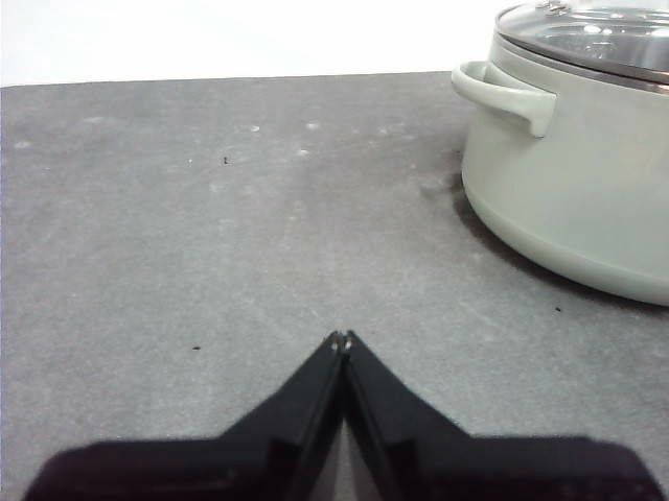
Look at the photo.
Q1. quick q: the surface at (614, 79) farther from cam than the surface at (579, 275)? Reply YES or NO.
A1. NO

Q2. quick q: the surface at (61, 436) farther from cam than the surface at (514, 232)? Reply YES or NO.
A2. NO

Q3. quick q: the surface at (384, 397) farther from cam than the surface at (260, 331)? Reply YES or NO.
A3. NO

